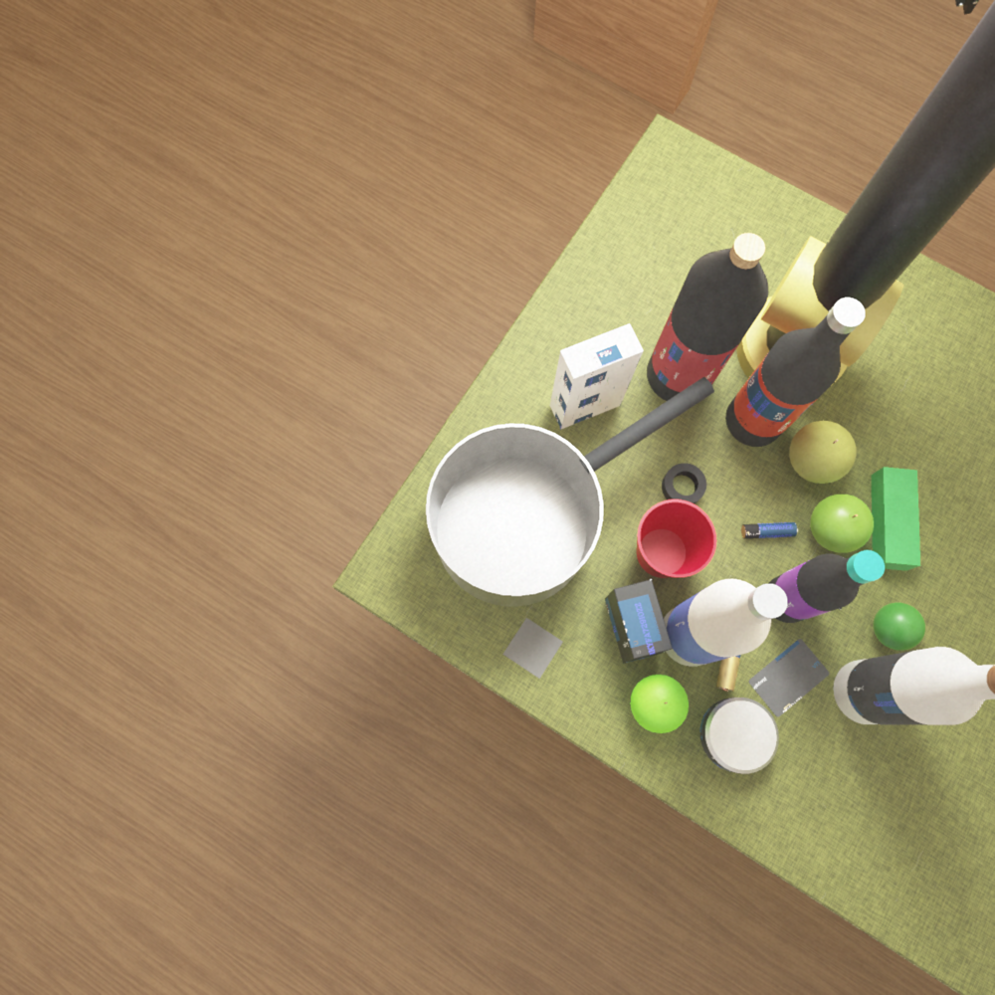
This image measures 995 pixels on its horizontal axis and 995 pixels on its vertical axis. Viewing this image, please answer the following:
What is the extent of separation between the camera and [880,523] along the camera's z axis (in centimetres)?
105.4

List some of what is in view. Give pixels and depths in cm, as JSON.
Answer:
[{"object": "bottle", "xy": [709, 316], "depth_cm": 89.1}]

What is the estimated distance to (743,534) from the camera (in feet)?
3.49

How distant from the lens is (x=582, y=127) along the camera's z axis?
1961 millimetres

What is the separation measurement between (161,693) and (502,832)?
2.295 ft

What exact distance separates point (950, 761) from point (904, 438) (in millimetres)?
403

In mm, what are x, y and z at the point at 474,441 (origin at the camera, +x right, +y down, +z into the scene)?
(-27, -66, 996)

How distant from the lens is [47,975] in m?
1.50

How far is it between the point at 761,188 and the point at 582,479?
20.85 inches

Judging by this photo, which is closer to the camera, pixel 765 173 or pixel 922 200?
pixel 922 200

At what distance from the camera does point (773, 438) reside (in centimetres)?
107.5

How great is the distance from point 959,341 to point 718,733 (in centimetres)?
62.9

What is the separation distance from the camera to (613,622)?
1026 millimetres

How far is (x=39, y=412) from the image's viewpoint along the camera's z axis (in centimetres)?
176.7

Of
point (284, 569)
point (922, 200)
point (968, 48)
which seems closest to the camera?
point (968, 48)

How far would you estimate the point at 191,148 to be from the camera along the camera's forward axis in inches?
76.15

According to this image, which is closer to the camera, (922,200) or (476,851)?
(922,200)

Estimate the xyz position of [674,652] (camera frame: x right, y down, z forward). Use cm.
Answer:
(20.8, 18.2, 99.9)
